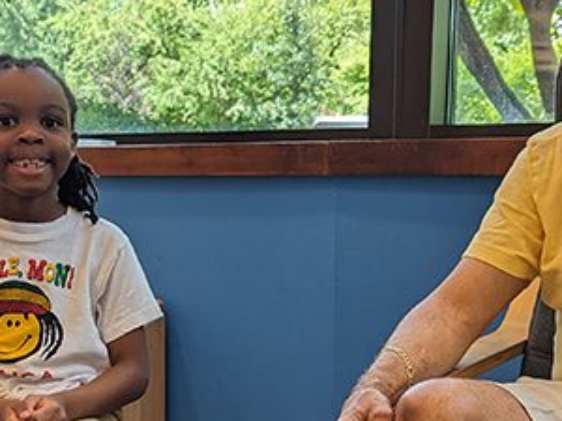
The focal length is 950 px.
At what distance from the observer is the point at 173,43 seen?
7.29 feet

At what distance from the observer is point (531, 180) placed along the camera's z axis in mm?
1303

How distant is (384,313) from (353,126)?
0.43 m

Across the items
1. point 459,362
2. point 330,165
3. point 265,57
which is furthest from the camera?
point 265,57

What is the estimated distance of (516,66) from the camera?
1926 millimetres

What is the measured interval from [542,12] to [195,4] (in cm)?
75

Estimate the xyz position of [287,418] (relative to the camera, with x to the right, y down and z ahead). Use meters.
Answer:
(0.01, 0.41, 1.89)

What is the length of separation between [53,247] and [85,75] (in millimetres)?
1058

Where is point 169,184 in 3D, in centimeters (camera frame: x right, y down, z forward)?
(-23, -5, 197)

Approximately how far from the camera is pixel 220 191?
191 centimetres

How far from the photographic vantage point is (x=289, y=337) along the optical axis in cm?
188

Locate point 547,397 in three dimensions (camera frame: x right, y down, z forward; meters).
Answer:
(0.30, 0.21, 1.12)

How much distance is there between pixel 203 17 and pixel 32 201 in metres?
0.93

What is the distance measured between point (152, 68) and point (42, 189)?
94 cm

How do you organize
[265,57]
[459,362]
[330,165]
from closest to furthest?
[459,362], [330,165], [265,57]

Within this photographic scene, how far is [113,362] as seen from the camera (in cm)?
135

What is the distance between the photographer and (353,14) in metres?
2.02

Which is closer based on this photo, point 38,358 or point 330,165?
point 38,358

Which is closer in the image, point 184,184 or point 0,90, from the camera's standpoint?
point 0,90

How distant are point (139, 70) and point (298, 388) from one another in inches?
34.4

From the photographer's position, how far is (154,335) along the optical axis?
1952 mm

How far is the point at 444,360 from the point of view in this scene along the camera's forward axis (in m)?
1.20

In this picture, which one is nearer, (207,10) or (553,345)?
(553,345)
